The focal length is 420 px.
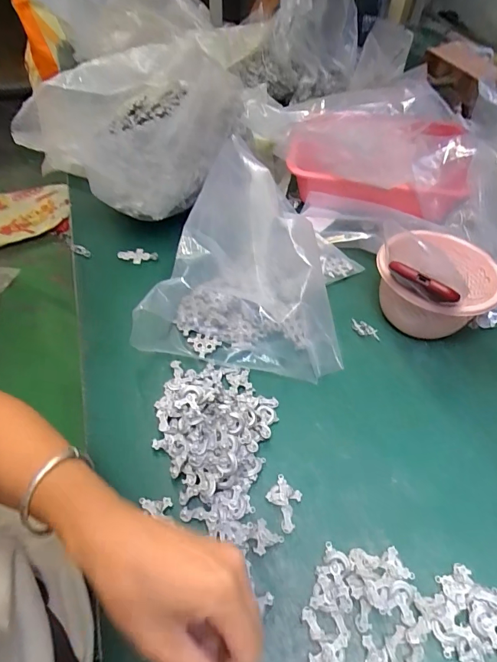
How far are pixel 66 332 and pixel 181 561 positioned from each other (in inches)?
55.52

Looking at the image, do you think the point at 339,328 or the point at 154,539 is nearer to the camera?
the point at 154,539

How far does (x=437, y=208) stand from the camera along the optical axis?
0.642 meters

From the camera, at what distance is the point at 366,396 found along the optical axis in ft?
1.642

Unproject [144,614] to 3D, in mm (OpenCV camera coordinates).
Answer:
(-52, 142, 211)

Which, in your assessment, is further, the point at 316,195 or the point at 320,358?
the point at 316,195

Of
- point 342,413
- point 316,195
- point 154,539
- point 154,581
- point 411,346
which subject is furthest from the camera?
point 316,195

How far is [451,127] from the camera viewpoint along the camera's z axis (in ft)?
2.538

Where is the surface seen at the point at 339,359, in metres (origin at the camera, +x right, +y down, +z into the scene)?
(0.115, 0.036, 0.528)

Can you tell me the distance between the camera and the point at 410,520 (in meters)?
0.406

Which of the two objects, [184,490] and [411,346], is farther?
[411,346]

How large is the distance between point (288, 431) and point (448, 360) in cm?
23.6

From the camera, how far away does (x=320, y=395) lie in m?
0.492

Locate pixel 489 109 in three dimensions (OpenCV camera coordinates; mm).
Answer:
(440, -406, 767)

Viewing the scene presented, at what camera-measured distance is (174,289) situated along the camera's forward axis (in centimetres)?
44.7

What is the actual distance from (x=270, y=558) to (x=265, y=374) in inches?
7.63

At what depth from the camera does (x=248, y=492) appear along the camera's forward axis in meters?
0.404

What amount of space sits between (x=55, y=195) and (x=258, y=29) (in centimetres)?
134.4

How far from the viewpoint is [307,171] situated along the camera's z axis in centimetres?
68.1

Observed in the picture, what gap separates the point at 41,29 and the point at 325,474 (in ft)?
5.368

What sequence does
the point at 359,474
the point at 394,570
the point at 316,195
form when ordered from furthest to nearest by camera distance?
the point at 316,195 > the point at 359,474 > the point at 394,570

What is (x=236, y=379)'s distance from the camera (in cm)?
49.0

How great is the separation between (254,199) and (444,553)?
1.501ft
